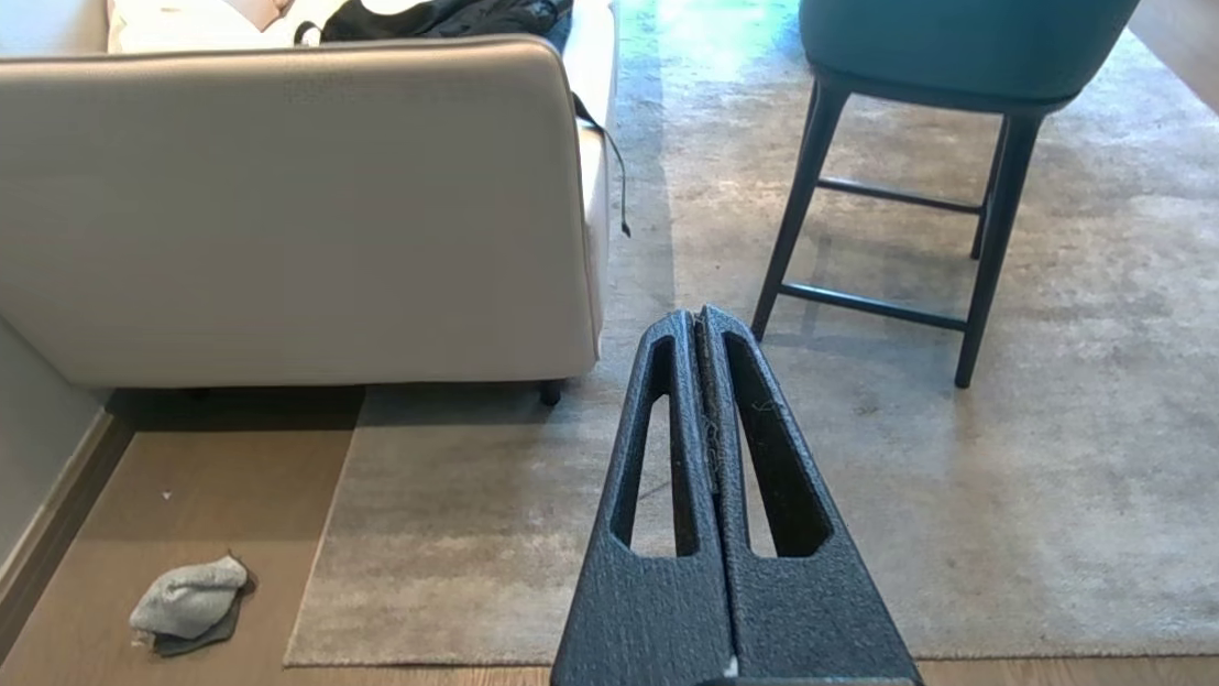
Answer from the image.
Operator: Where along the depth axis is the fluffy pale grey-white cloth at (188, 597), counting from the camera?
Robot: 96cm
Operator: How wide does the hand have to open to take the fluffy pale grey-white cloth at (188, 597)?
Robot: 9cm
